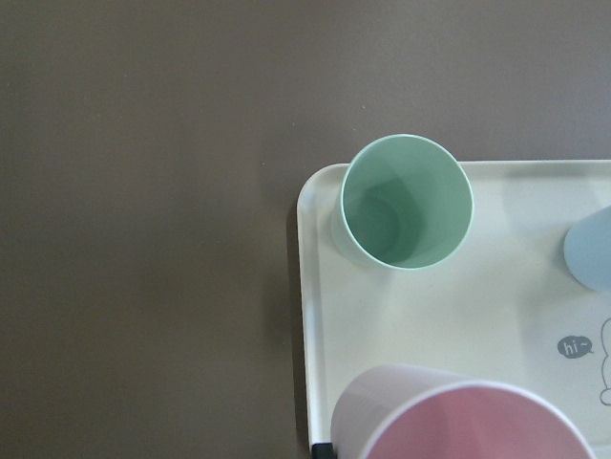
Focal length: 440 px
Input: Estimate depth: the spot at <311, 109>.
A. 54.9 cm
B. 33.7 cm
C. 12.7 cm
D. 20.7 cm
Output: B. 33.7 cm
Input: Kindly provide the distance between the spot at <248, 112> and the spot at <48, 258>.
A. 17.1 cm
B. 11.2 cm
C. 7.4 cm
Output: A. 17.1 cm
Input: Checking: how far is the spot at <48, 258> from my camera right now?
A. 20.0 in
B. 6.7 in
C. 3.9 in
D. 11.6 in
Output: D. 11.6 in
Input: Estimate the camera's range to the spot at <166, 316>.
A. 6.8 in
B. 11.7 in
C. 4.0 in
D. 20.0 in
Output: B. 11.7 in
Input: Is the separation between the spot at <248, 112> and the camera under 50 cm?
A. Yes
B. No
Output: A. Yes
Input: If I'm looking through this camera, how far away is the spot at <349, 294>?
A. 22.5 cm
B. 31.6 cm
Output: B. 31.6 cm
